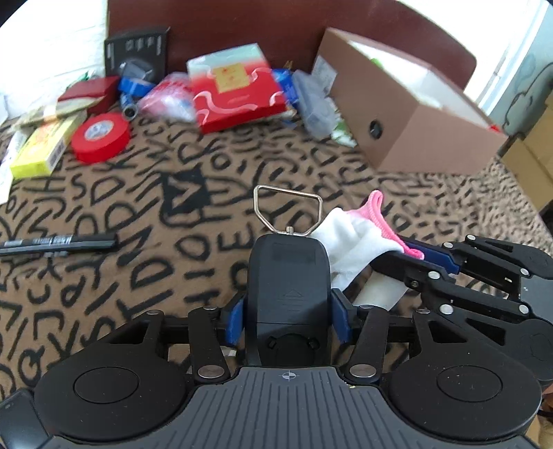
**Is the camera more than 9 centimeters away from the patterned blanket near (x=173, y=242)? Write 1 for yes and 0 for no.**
1

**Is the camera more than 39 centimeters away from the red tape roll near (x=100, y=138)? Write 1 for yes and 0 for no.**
0

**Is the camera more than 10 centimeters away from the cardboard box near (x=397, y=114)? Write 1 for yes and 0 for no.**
1

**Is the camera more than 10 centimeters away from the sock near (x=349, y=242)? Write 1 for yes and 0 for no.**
1

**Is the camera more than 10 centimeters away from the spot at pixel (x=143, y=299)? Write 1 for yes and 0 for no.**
1

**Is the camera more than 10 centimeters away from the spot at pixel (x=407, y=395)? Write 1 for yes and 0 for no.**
0

